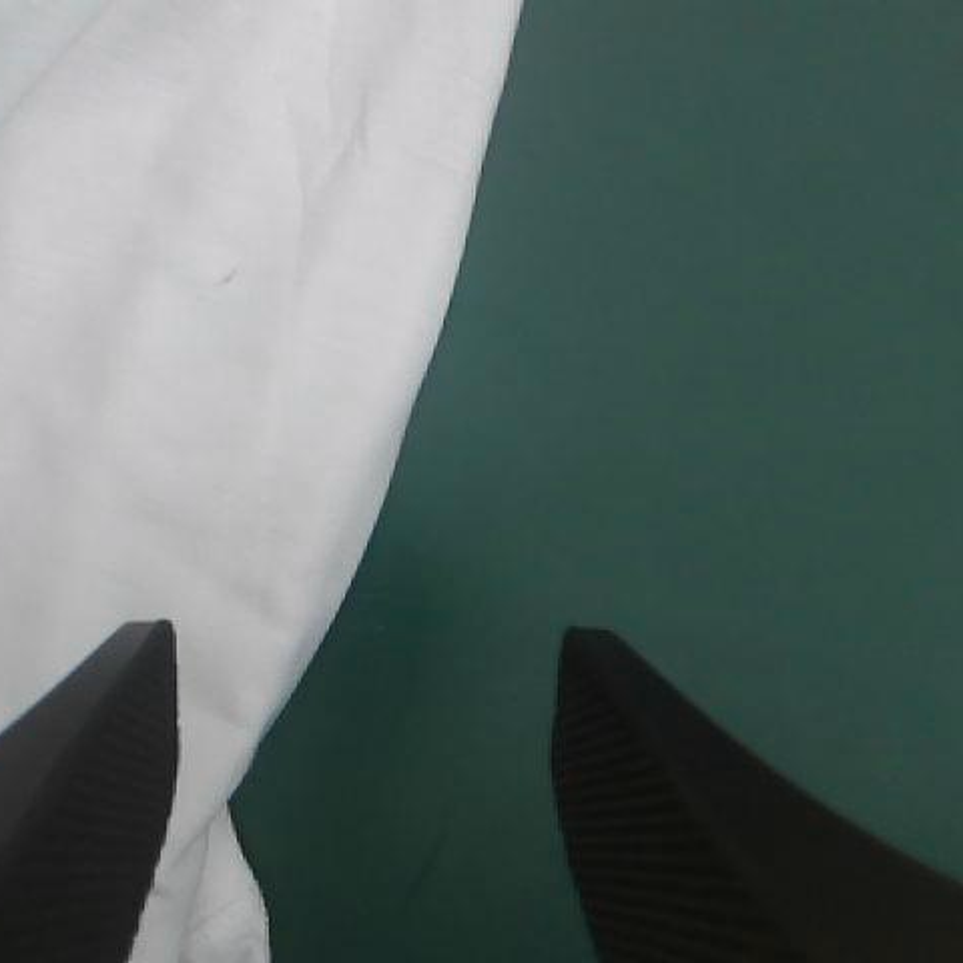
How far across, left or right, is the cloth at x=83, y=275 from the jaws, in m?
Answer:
Left by 0.076 m
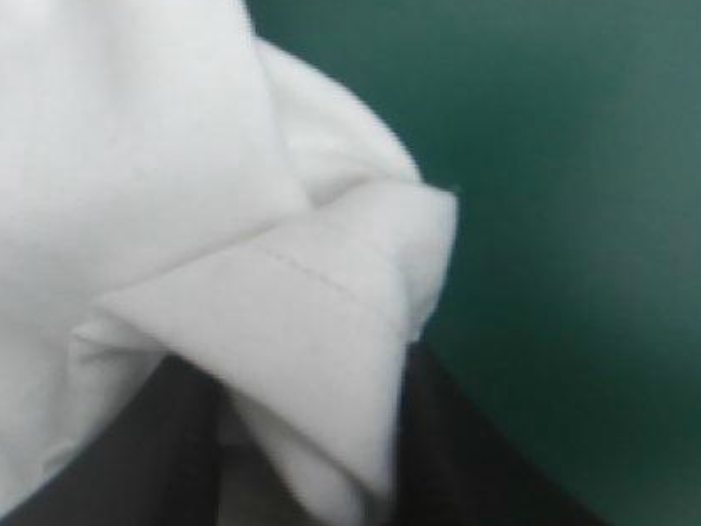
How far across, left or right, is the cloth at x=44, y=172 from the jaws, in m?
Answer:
Left by 0.035 m
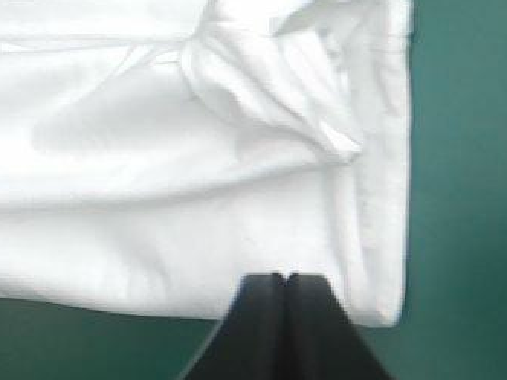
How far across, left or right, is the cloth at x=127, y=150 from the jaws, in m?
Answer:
Left by 0.069 m
